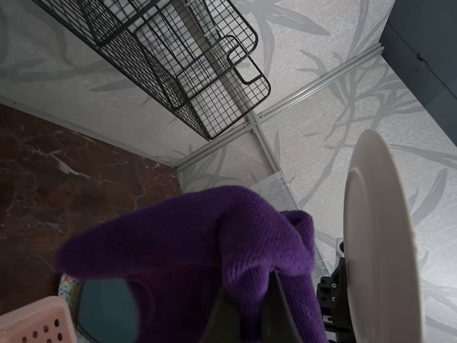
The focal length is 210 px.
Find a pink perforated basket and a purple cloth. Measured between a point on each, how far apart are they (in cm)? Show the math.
Pink perforated basket: pixel (39, 325), depth ≈ 24.5 cm
Purple cloth: pixel (215, 237), depth ≈ 7.7 cm
Difference across the image ≈ 28.3 cm
Depth difference = 24.5 - 7.7 = 16.8 cm
Distance = sqrt(difference across the image^2 + depth difference^2) = sqrt(28.3^2 + 16.8^2) = 32.9 cm
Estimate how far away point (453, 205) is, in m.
0.66
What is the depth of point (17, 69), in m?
0.37
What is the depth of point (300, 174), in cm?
80.2
